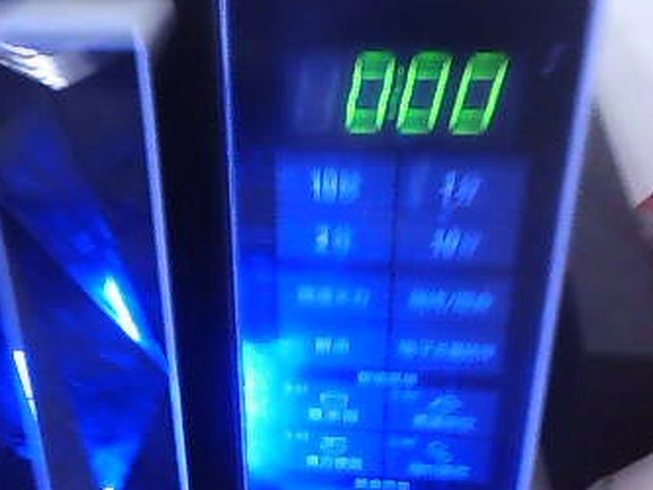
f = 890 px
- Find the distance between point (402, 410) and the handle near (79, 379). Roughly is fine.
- 3 in
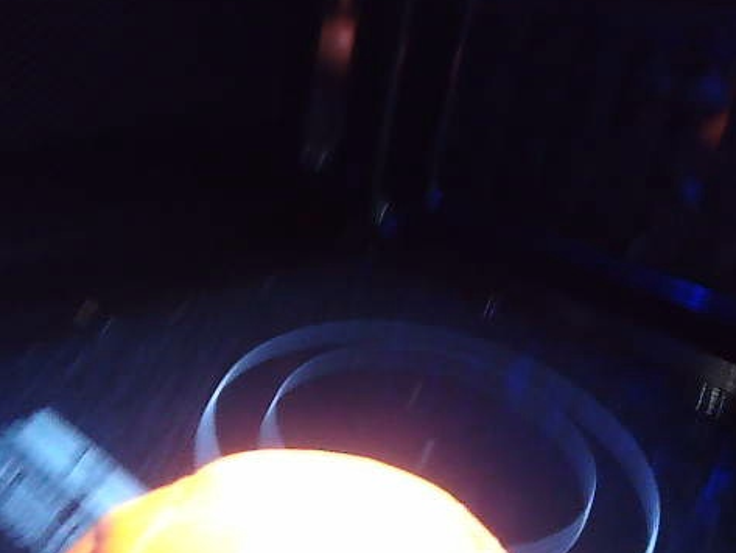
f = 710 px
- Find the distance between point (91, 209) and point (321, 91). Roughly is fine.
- 6 in
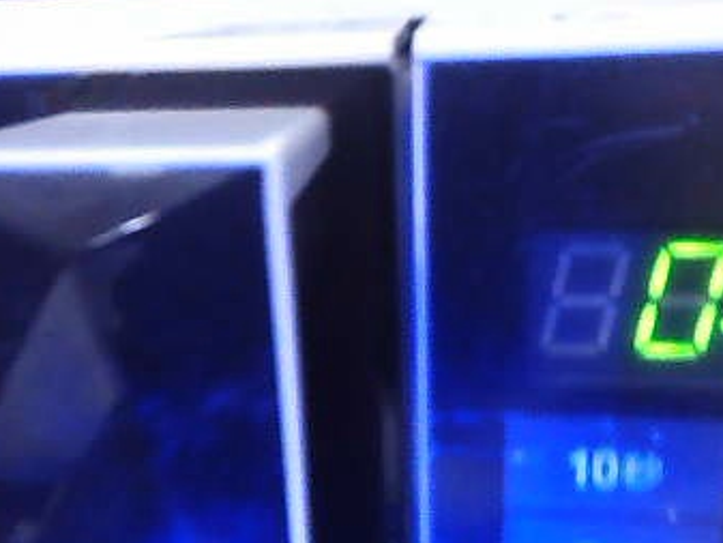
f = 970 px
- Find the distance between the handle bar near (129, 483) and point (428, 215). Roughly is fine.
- 2 in
